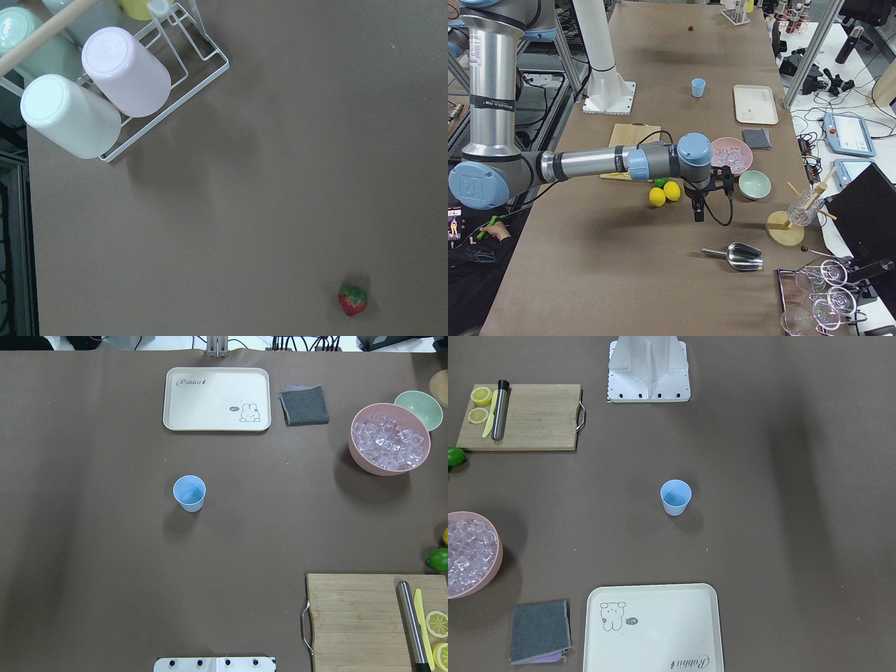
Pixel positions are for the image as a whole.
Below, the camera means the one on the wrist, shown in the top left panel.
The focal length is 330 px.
From where this photo was taken, how far away is the strawberry located at (353, 299)?

36.5 centimetres.

I'm wondering whether the strawberry located at (353, 299) is less wide than 1 centimetre.

No.

